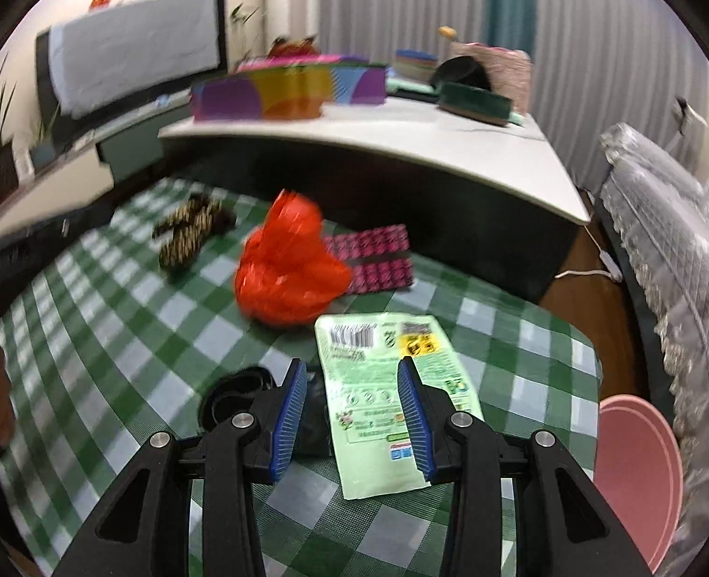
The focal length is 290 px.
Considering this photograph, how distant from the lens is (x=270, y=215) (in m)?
0.161

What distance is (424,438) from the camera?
7.3 cm

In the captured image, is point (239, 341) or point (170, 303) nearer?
point (239, 341)

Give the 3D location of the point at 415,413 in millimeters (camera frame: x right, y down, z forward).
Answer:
(20, 41, 87)

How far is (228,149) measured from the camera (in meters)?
0.304

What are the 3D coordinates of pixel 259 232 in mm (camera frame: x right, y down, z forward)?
(-71, -42, 204)

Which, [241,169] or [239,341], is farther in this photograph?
[241,169]

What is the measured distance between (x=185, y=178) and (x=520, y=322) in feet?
1.649

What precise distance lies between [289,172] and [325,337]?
0.192 metres

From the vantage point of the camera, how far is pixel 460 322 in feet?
0.723

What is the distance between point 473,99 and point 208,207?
44.4cm

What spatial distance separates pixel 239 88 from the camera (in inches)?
10.86

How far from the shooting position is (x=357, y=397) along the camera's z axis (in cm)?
14.8

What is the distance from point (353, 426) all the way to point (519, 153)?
33.4 cm

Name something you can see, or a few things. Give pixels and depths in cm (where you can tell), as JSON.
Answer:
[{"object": "pale green printed packet", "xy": [380, 388], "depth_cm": 15.5}, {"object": "flat pink patterned wrapper", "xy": [375, 262], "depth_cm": 23.8}, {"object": "pink bin", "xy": [636, 477]}]

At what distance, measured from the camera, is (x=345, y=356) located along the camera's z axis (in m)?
0.171

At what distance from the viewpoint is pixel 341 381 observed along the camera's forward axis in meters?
0.155

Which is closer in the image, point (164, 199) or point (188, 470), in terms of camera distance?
point (188, 470)
